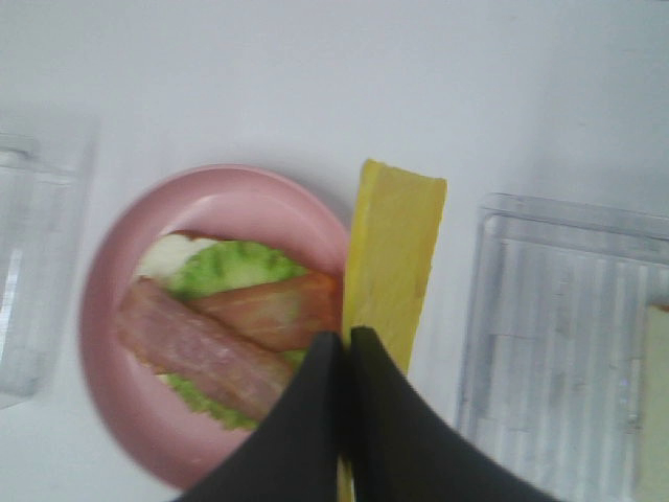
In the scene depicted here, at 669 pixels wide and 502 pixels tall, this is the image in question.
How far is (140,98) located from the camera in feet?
1.301

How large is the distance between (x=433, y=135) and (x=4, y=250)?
1.103 feet

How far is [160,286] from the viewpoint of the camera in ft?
1.131

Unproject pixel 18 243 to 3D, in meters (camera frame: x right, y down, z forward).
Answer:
(-0.244, 0.009, 0.407)

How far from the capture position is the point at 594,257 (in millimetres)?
311

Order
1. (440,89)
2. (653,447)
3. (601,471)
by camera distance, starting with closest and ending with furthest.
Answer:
(653,447) → (601,471) → (440,89)

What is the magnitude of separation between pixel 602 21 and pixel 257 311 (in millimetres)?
280

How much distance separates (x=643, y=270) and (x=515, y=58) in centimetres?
15.1

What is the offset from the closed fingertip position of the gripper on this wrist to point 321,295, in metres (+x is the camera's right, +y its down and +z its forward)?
(-0.008, 0.007, 0.190)

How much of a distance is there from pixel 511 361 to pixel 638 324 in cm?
7.3

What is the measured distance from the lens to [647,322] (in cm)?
29.5

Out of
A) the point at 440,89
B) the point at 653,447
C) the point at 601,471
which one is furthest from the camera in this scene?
the point at 440,89

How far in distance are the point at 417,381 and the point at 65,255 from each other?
27.4 centimetres

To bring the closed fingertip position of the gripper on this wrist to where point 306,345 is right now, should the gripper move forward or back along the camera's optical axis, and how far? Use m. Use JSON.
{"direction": "forward", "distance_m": 0.190}

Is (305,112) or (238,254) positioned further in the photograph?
(305,112)

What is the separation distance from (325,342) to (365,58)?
288mm

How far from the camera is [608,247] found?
1.016ft

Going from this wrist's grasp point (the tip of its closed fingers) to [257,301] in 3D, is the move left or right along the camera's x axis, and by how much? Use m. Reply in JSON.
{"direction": "left", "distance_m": 0.048}

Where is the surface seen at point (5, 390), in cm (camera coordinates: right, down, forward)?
(-24.4, 11.8, 39.2)

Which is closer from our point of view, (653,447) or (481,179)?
(653,447)

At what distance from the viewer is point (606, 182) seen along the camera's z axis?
0.316 metres

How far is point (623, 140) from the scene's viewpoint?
31.7 cm

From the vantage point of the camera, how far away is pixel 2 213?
414mm

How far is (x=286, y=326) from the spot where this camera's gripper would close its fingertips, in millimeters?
199

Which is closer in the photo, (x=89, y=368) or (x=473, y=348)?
(x=473, y=348)

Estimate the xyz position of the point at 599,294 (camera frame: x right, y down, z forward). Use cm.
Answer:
(15.5, 3.7, 30.7)

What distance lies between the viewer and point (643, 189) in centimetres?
31.1
